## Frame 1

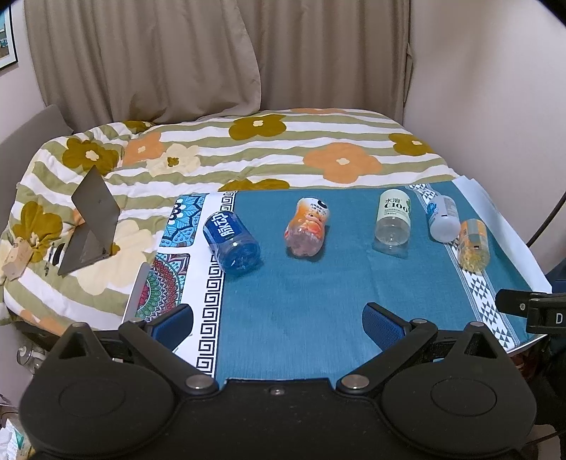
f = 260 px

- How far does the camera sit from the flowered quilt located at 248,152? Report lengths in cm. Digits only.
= 103.4
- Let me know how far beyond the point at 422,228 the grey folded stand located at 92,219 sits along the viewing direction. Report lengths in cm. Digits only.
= 16.8
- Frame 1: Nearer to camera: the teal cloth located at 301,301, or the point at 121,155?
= teal cloth located at 301,301
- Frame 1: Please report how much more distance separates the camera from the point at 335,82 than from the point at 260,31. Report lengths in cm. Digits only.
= 27.7
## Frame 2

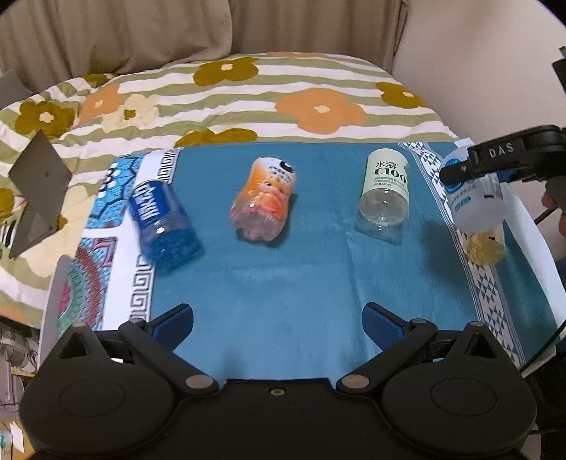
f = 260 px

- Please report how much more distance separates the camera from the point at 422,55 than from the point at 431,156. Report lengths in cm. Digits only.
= 48.3
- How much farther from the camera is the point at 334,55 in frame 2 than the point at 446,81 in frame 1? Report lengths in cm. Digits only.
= 18.3
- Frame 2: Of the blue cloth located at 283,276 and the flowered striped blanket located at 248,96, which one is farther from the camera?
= flowered striped blanket
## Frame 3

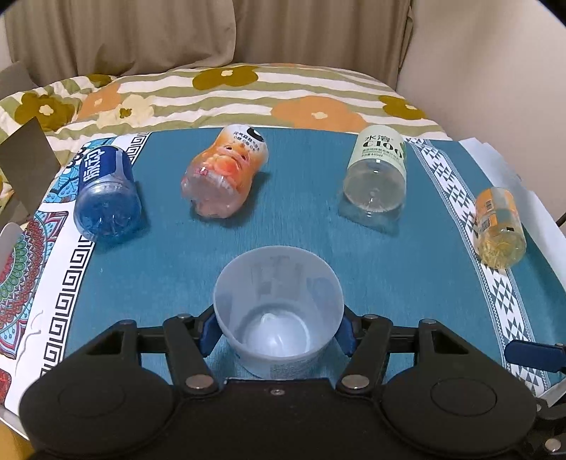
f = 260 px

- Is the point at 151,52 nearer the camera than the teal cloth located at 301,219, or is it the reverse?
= teal cloth located at 301,219
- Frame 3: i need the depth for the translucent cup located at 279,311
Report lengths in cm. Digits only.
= 17.8
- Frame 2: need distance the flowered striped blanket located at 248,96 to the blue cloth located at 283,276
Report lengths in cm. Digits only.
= 77.0
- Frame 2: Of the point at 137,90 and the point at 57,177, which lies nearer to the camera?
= point at 57,177
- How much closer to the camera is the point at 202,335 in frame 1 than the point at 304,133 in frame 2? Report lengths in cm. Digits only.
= 37.3
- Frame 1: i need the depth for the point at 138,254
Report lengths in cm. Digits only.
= 69.2
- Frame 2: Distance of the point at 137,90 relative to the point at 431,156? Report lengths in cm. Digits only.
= 110.6
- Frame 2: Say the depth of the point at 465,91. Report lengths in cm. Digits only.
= 73.7
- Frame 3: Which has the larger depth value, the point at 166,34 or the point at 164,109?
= point at 166,34
